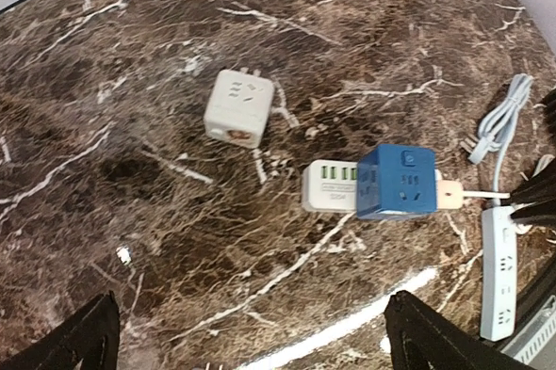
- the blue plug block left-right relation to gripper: right
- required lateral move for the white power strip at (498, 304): right
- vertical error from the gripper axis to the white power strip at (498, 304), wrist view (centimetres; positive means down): 20.5
